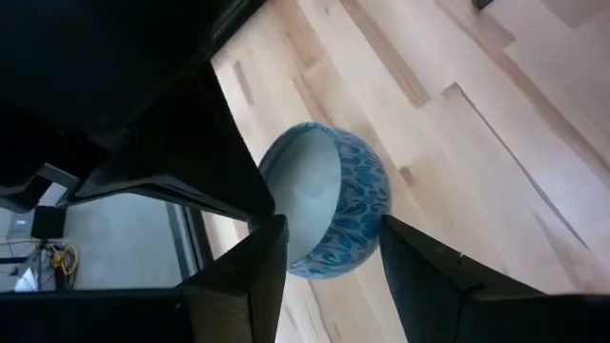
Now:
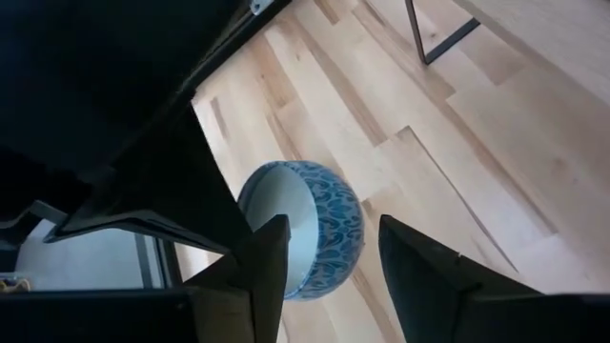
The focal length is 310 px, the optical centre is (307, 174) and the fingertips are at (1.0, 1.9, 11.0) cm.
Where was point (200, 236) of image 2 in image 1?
[221, 203]
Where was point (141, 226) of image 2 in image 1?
[159, 192]
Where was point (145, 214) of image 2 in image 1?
[163, 180]
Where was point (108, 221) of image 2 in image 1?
[124, 187]
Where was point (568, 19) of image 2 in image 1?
out of view
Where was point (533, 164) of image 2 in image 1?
out of view
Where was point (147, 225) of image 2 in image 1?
[165, 191]
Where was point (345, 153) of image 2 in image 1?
[381, 116]
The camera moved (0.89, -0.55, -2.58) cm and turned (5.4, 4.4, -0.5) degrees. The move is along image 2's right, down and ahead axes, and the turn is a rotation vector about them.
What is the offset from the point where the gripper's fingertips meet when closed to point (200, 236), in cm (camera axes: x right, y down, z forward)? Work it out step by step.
In image 1: (221, 203)
Lens distortion: small
With the camera's turn undone = (221, 203) rotated by (-5.4, -4.4, 0.5) degrees = (193, 233)
Disparity in x = 193 − 200 = -7 px, too small to triangulate
Estimated depth ≈ 12.7 cm
Right of the camera = (x − centre x) × depth ÷ focal length = (200 − 307) × 12.7 ÷ 310 = -4.4 cm
Down from the camera = (y − centre y) × depth ÷ focal length = (236 − 174) × 12.7 ÷ 310 = 2.5 cm
Offset = (right, down, depth) − fingertips = (-4.4, 2.5, 12.7) − (1.0, 1.9, 11.0) = (-5.4, 0.6, 1.7) cm
Between the fingers? no
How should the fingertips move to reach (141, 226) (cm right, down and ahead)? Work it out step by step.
In image 1: (159, 192)
Lens distortion: small
With the camera's turn undone = (159, 192) rotated by (-5.4, -4.4, 0.5) degrees = (127, 221)
Disparity in x = 127 − 141 = -14 px
Pixels from centre = 127 − 307 = -180 px
Depth = (focal length × move right − pixels from centre × move ahead) ÷ disparity = (310 × 0.89 − (-180) × (-2.58)) ÷ (-14) = (275.9 − 464.4) ÷ (-14) = -188.5 ÷ (-14) = 13.5 cm
Right of the camera = (x − centre x) × depth ÷ focal length = (141 − 307) × 13.5 ÷ 310 = -7.2 cm
Down from the camera = (y − centre y) × depth ÷ focal length = (226 − 174) × 13.5 ÷ 310 = 2.3 cm
Offset = (right, down, depth) − fingertips = (-7.2, 2.3, 13.5) − (1.0, 1.9, 11.0) = (-8.2, 0.4, 2.5) cm
Between the fingers? no
